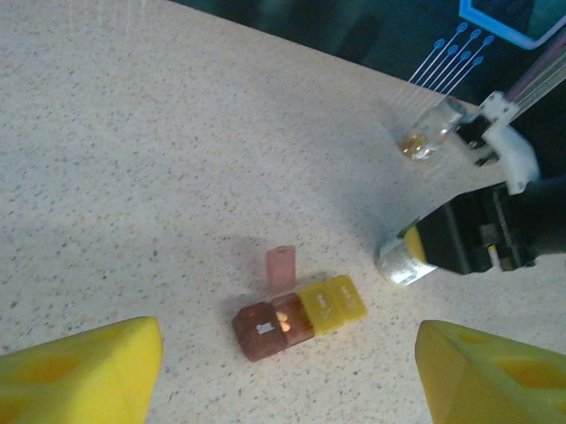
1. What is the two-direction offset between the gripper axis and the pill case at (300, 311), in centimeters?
right 1.0 centimeters, down 12.6 centimeters
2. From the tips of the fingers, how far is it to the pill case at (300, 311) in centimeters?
roughly 19.2 centimeters
